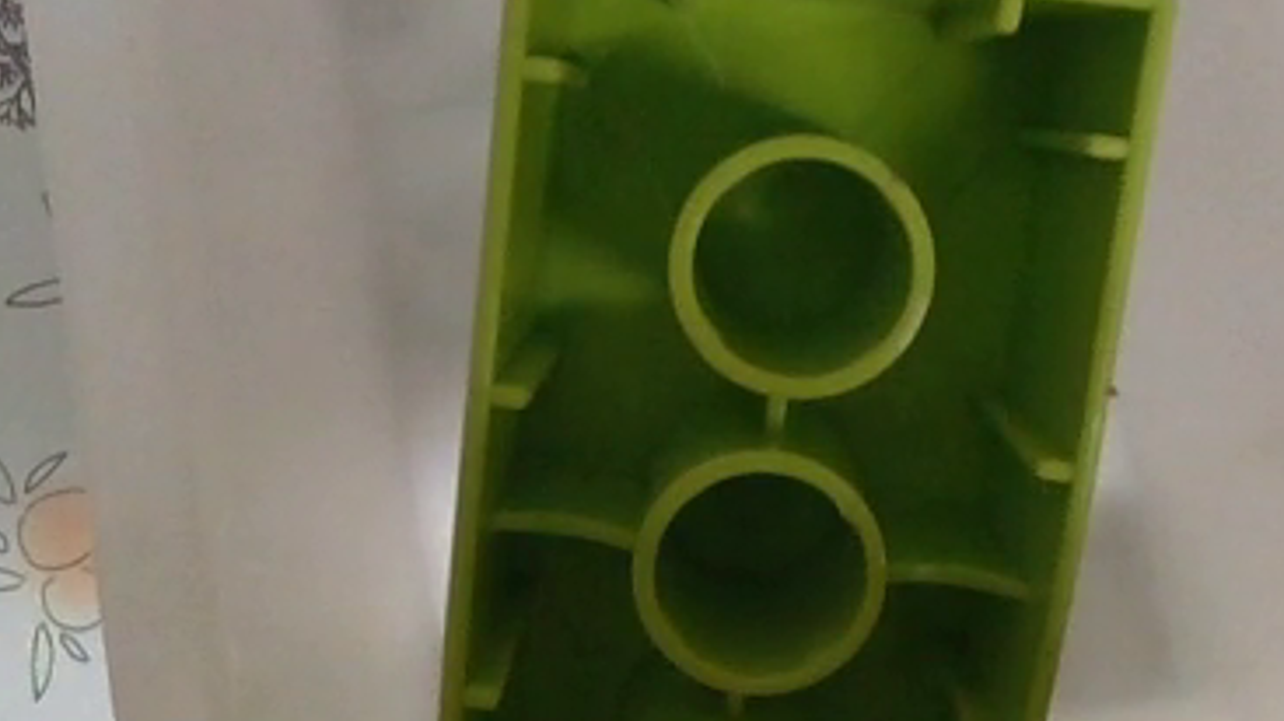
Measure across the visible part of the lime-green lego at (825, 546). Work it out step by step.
Actual size ≈ 3.3 cm
Edge pixels: (464, 500), (1071, 579)
Apparent size = √((1071 - 464)² + (579 - 500)²) = 612 px
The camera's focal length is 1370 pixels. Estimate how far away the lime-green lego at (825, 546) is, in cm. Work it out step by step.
Depth = focal length · actual size / apparent size = 1370 · 3.3 / 612 = 7.4 cm
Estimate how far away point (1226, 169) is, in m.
0.138
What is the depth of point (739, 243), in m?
0.082
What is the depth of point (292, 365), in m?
0.145
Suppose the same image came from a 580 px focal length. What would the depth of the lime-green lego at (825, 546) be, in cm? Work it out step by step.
Depth = focal length · actual size / apparent size = 580 · 3.3 / 612 = 3.1 cm
